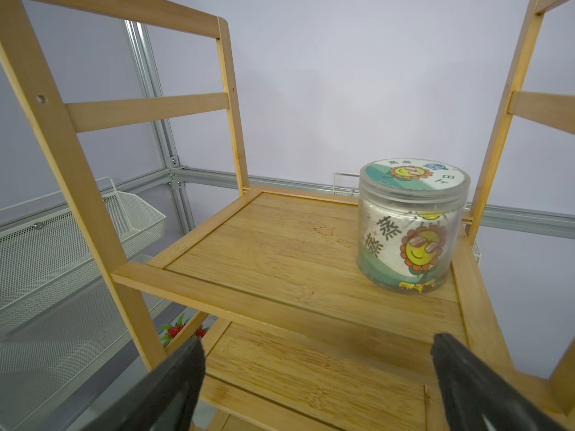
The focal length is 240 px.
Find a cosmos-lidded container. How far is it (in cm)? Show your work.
Location: (412, 192)
Opposite edges: (359, 217), (457, 233)
Span in the image = sqrt((457 - 359)^2 + (233 - 217)^2) = 99 px
Physical span: about 7.4 cm
Distance from the camera = focal length * physical span / span in the image = 240 * 7.4 / 99 = 17.9 cm
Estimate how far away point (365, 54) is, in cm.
43.5
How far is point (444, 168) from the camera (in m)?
0.201
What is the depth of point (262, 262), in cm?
23.7
